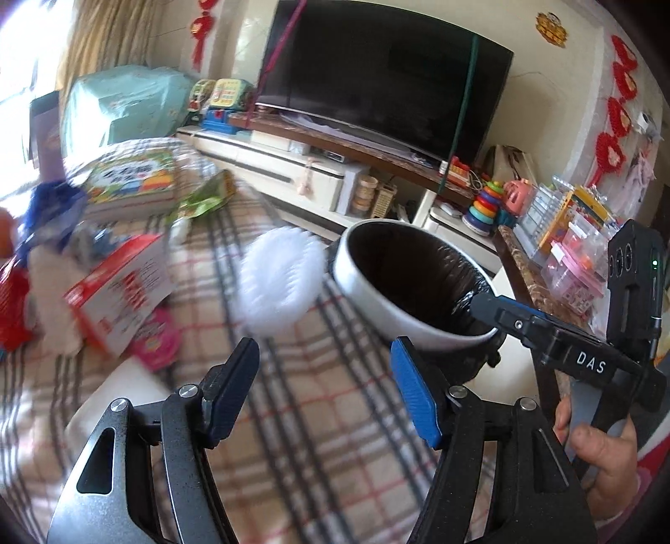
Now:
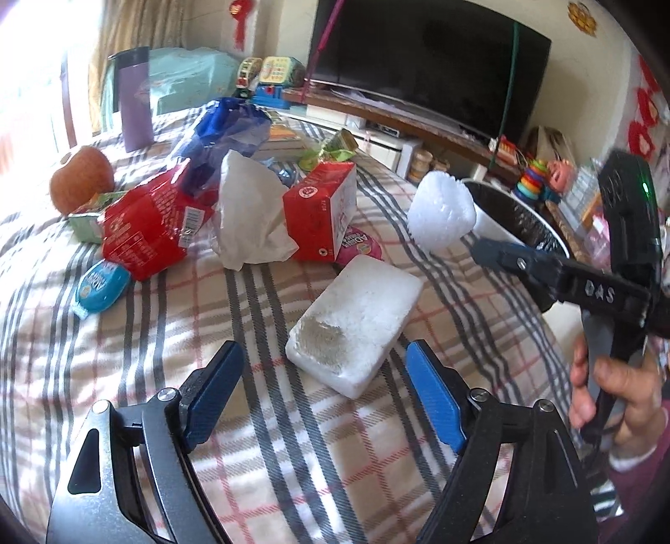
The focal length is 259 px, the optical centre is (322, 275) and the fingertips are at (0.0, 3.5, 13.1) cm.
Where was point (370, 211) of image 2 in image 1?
[204, 282]
